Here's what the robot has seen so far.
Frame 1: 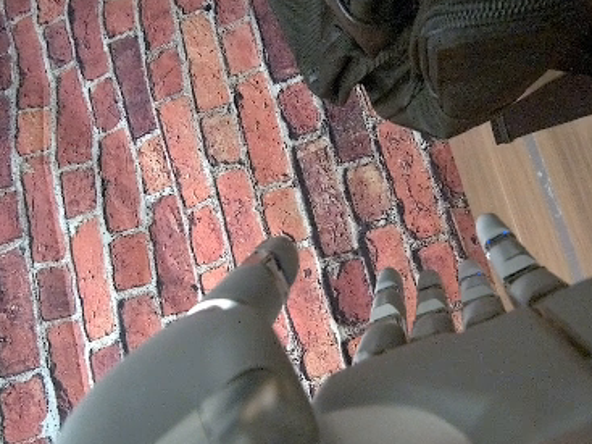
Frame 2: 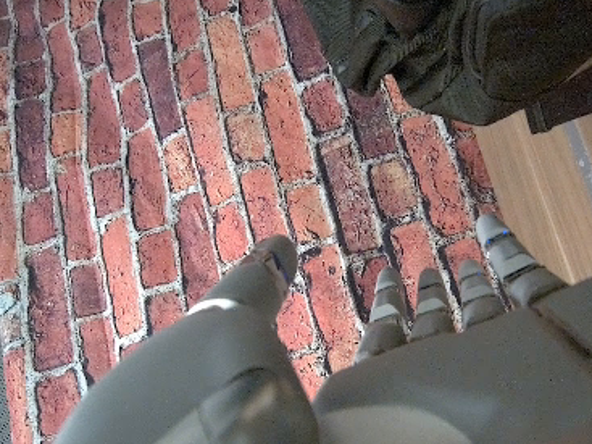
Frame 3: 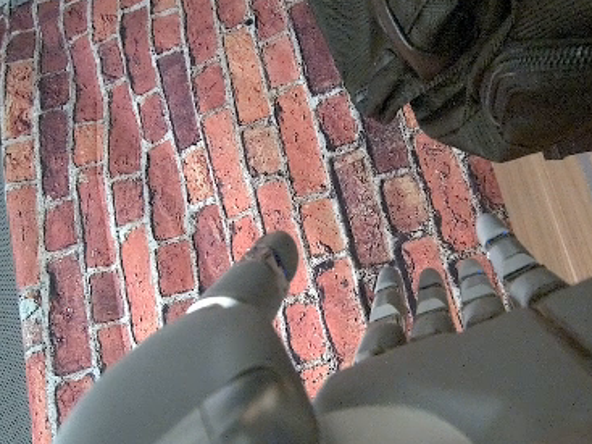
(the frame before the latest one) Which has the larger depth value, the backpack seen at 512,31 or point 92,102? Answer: point 92,102
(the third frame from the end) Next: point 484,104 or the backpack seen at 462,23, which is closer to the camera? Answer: backpack seen at 462,23
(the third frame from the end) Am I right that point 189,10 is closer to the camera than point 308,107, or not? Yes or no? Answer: No
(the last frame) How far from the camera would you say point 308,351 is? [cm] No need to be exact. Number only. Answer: 55
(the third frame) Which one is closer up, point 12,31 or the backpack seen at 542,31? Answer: backpack seen at 542,31
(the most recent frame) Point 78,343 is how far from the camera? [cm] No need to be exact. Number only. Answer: 69
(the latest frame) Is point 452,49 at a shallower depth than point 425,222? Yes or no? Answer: Yes
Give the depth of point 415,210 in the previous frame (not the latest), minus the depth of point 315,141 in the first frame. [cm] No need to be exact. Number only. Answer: -8
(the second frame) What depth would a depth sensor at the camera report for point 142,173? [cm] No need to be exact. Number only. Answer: 72
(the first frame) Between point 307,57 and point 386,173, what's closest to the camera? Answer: point 307,57
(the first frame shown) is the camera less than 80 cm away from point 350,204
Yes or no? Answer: Yes
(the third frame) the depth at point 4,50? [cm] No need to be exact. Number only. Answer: 96
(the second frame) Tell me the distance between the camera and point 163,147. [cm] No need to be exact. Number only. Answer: 71
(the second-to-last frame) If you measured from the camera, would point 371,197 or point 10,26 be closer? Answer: point 371,197
